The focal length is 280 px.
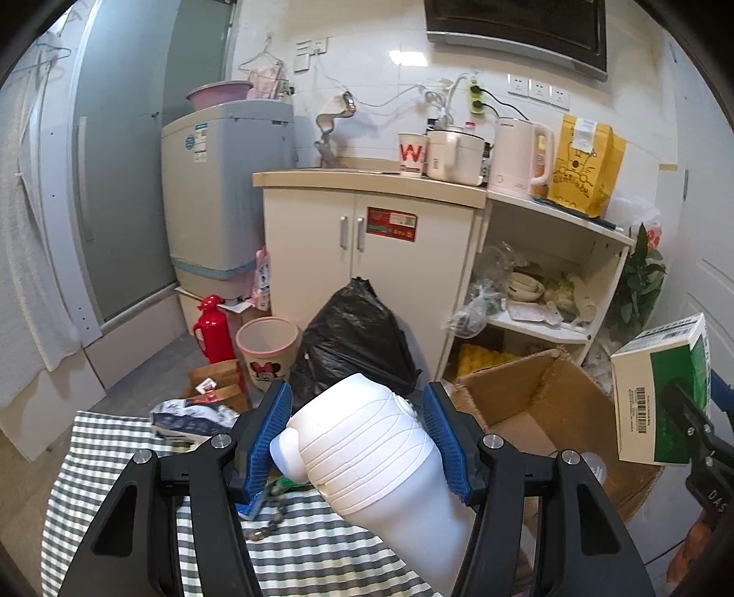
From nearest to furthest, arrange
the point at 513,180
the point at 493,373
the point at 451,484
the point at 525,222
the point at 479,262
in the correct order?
the point at 451,484 < the point at 493,373 < the point at 513,180 < the point at 479,262 < the point at 525,222

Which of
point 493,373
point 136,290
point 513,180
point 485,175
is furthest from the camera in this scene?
point 136,290

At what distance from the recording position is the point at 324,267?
3.013ft

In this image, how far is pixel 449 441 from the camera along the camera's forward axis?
0.267 ft

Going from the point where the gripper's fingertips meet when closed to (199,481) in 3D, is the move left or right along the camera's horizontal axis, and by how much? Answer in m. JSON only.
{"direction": "left", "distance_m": 0.041}

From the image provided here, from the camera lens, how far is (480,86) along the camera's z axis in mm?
720

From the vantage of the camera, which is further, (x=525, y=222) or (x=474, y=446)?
(x=525, y=222)

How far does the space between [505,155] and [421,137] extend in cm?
24.6

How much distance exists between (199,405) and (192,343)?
1.20 meters

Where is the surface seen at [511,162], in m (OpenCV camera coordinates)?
(0.435, -0.425, 0.619)

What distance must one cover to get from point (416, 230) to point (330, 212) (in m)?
0.27

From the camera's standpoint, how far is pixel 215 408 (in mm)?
302

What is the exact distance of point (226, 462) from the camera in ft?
0.23

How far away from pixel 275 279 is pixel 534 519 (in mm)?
1038

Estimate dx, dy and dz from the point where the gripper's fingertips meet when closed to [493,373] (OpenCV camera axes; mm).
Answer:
(178, 40, 199)

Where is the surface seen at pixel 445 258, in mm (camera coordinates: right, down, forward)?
(245, -154, 737)

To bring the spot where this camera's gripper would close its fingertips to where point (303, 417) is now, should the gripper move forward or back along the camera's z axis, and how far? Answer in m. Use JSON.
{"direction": "back", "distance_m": 0.049}

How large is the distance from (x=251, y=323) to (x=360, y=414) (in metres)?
1.08

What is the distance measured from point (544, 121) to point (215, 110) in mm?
1176

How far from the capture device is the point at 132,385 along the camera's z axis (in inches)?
38.76

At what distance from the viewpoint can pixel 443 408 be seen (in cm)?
9.7

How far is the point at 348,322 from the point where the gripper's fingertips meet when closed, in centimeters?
68.8

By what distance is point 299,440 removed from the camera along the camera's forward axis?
0.08m

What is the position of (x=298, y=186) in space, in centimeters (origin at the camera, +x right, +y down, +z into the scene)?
(-18.1, -40.6, 81.7)

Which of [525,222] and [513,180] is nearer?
[513,180]

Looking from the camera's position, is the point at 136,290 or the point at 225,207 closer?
the point at 225,207

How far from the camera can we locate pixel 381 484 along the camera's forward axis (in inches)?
2.69
